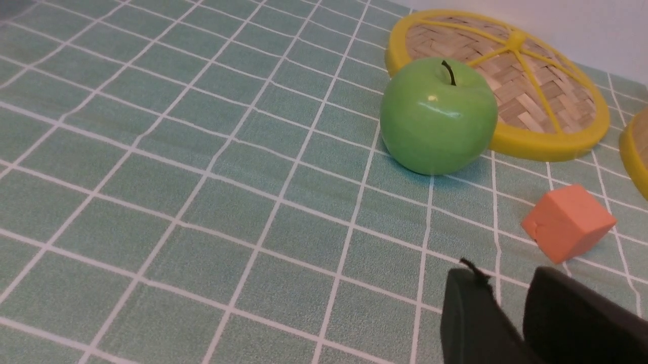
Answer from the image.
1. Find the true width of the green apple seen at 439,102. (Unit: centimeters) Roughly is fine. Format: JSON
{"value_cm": 8}
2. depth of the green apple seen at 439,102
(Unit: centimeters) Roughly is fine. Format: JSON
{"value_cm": 29}
